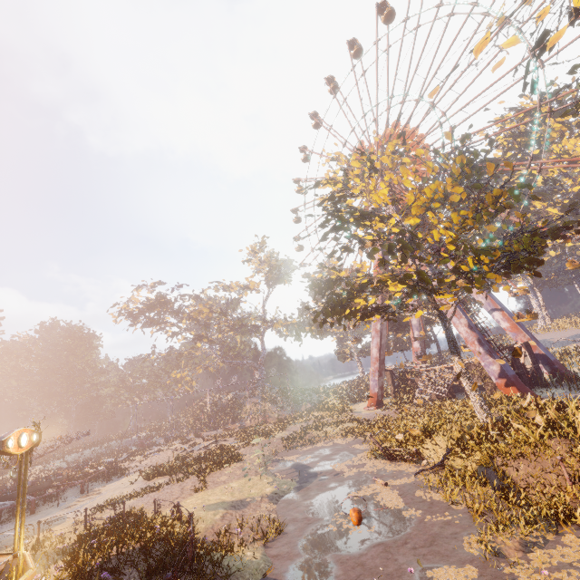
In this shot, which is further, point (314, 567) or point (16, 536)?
point (16, 536)

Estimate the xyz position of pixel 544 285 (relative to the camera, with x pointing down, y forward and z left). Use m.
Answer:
(-1.00, 71.06, -62.29)

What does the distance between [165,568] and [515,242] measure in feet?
59.6

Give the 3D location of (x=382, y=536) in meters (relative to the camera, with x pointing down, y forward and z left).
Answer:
(8.16, 9.62, -3.08)

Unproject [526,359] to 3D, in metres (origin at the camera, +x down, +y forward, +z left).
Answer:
(6.33, 26.47, -21.55)

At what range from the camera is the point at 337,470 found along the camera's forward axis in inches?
655

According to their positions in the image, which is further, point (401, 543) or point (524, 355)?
point (524, 355)

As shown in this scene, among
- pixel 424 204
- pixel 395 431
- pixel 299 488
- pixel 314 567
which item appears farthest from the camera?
pixel 424 204

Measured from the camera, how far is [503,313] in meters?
28.8

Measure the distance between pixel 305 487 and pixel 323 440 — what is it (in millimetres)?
9750

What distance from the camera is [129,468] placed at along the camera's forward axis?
1040 inches

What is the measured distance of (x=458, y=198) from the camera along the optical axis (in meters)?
16.1

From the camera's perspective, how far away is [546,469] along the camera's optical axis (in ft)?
33.8

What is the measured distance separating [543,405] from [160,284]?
4830 centimetres

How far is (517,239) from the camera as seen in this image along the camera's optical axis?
40.8 ft

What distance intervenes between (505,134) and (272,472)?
61046mm

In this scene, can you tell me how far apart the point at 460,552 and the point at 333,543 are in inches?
154

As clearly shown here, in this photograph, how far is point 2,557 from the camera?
31.1 feet

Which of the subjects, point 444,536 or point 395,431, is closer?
point 444,536

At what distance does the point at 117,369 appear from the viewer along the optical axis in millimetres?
79062

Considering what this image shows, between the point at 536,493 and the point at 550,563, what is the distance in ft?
11.0

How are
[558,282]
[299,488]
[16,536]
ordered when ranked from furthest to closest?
[558,282]
[299,488]
[16,536]

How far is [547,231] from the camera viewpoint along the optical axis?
15180 millimetres
